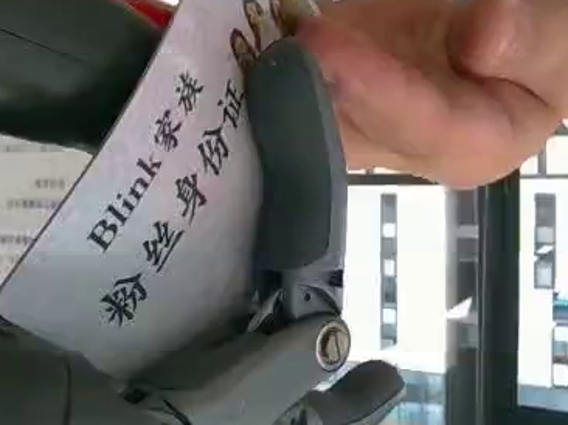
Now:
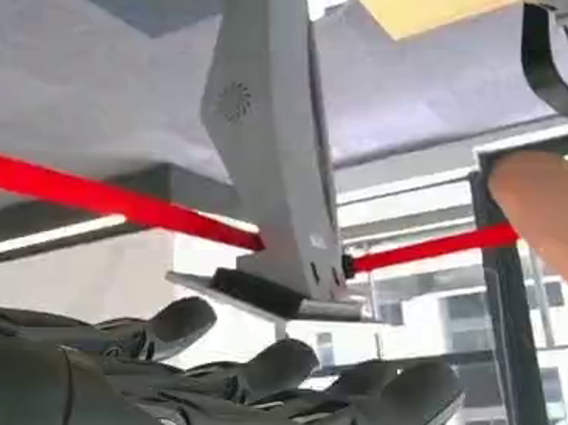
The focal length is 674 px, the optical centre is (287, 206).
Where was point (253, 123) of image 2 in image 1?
out of view
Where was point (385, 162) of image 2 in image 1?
out of view
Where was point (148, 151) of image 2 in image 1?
out of view
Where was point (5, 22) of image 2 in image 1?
out of view
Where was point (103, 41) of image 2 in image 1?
out of view
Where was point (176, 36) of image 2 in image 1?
out of view
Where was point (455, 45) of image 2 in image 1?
out of view
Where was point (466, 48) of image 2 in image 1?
out of view
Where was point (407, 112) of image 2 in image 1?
out of view
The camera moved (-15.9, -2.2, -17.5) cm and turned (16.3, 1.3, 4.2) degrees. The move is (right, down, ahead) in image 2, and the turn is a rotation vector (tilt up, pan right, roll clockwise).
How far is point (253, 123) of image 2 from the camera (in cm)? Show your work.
In image 1: out of view, so can't triangulate
Depth by eye: about 146.0 cm
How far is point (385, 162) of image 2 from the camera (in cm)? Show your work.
In image 1: out of view, so can't triangulate
Depth by eye: about 355.4 cm
